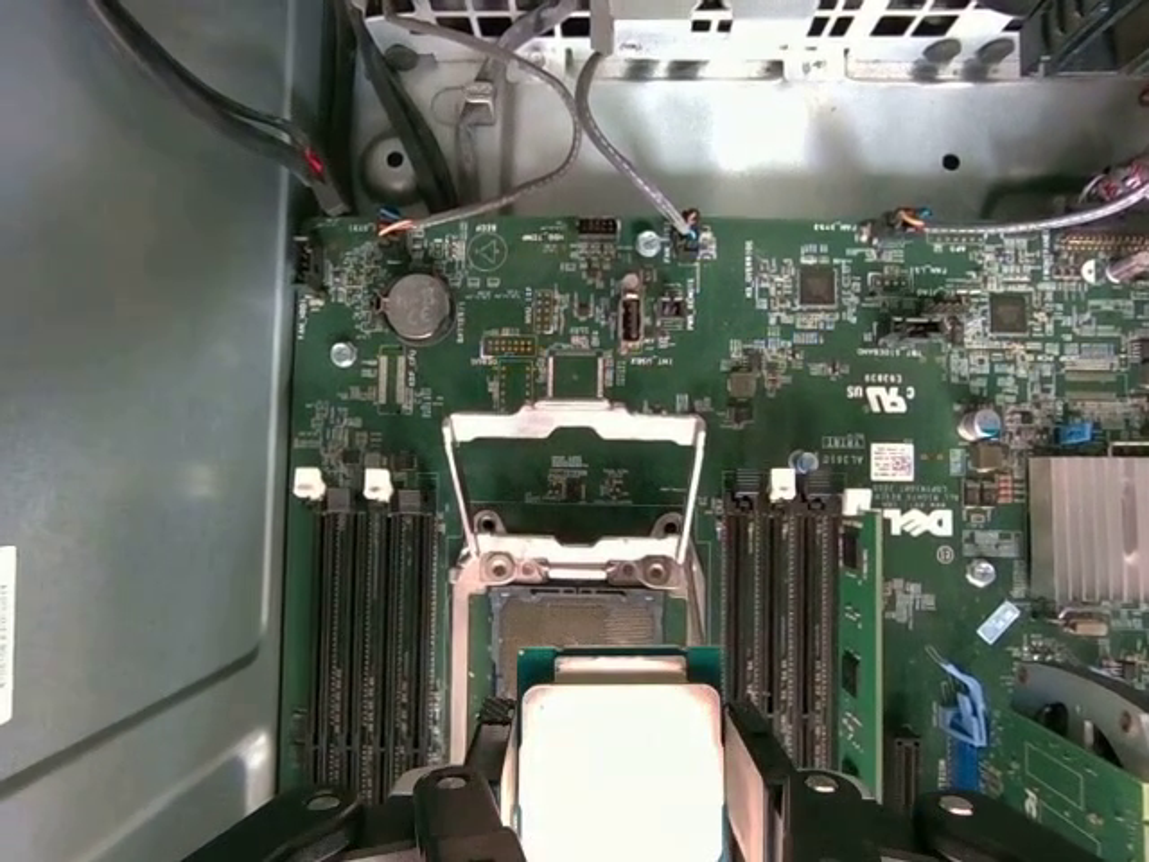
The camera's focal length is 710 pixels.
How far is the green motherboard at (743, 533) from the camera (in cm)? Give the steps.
Physical span ≈ 22.6 cm
Opposite edges: (287, 519), (1030, 543)
Apparent span = √((1030 − 287)² + (543 − 519)²) = 743 px
Depth = focal length × physical span ÷ apparent span = 710 × 22.6 ÷ 743 = 21.6 cm
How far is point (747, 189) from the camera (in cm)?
23.6
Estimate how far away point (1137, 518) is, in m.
0.200
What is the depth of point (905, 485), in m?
0.215
